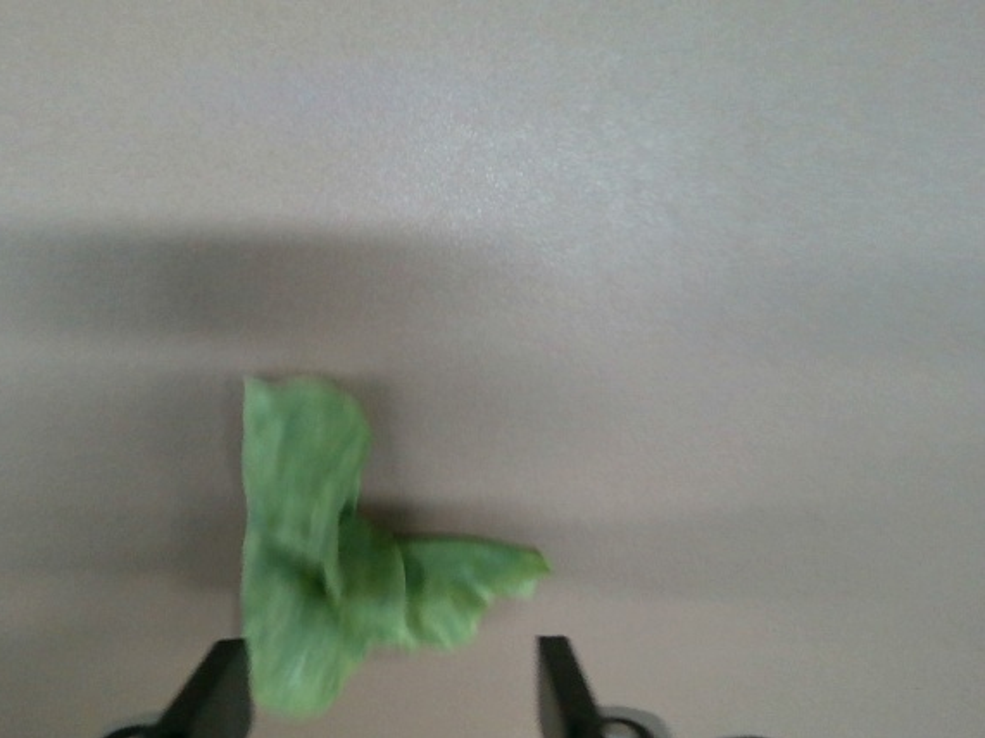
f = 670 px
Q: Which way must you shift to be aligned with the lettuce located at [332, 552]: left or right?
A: I'd say left.
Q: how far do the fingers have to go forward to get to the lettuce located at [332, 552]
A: 5.0 cm or so.
